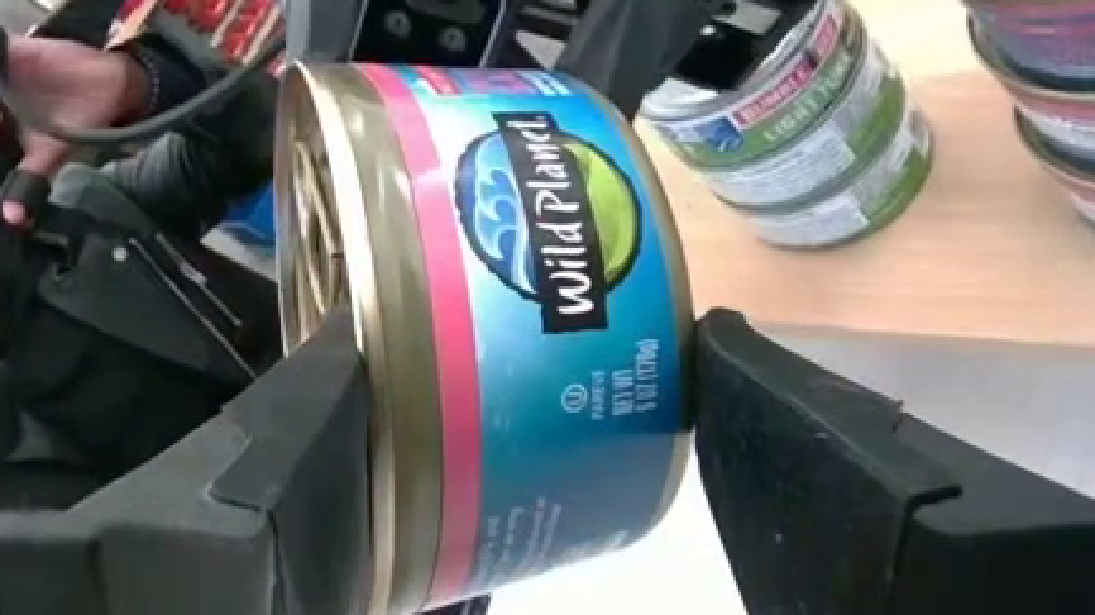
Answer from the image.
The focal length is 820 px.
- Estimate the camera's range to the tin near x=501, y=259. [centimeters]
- ~9.3 cm
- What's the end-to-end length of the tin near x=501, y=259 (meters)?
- ~0.066 m
